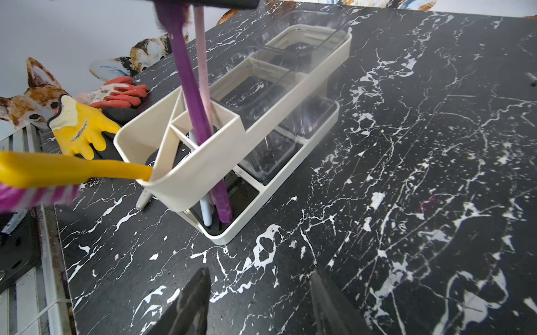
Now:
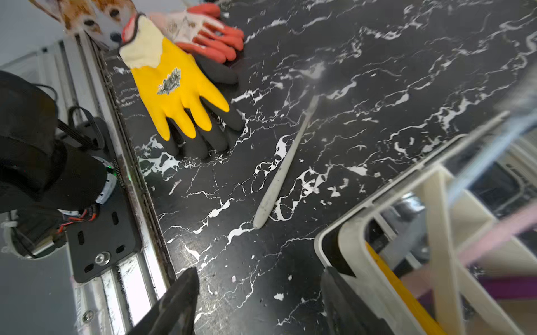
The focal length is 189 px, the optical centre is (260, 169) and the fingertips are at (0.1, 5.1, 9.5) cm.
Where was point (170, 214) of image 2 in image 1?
[70, 225]
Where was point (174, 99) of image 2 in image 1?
[80, 139]
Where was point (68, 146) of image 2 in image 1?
out of view
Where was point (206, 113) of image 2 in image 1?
[104, 139]
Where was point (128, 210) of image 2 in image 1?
[33, 232]
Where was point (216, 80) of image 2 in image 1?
[120, 119]
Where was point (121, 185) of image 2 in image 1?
[32, 216]
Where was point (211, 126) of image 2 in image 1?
[106, 146]
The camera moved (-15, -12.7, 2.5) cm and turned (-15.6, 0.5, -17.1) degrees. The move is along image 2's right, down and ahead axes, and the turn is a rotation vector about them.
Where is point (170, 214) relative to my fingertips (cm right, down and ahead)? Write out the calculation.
In image 1: (70, 225)
Lens distortion: small
Without the rotation = (70, 225) rotated by (15.6, -0.5, 17.1) degrees = (67, 115)
Disparity in x = 67 - 170 = -103 px
Pixels from centre = 67 - 260 = -193 px
Depth = (focal length * move right - pixels from centre * move ahead) / disparity = (189 * (-15) - (-193) * 2.5) / (-103) = (-2835 - (-482.5)) / (-103) = -2352.5 / (-103) = 22.8 cm
Right of the camera: about -10.9 cm
Down from the camera: about 5.1 cm
Offset = (right, down, depth) - fingertips = (-10.9, 5.1, 22.8) - (0.1, 5.1, 9.5) = (-11.0, 0.0, 13.3) cm
Between the fingers? no
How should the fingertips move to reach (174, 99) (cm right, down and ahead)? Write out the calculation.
In image 1: (80, 139)
Lens distortion: small
Without the rotation = (80, 139) rotated by (15.6, -0.5, 17.1) degrees = (80, 21)
Disparity in x = 80 - 174 = -94 px
Pixels from centre = 80 - 260 = -180 px
Depth = (focal length * move right - pixels from centre * move ahead) / disparity = (189 * (-15) - (-180) * 2.5) / (-94) = (-2835 - (-450)) / (-94) = -2385 / (-94) = 25.4 cm
Right of the camera: about -11.6 cm
Down from the camera: about -8.8 cm
Offset = (right, down, depth) - fingertips = (-11.6, -8.8, 25.4) - (0.1, 5.1, 9.5) = (-11.7, -13.9, 15.9) cm
Between the fingers? no
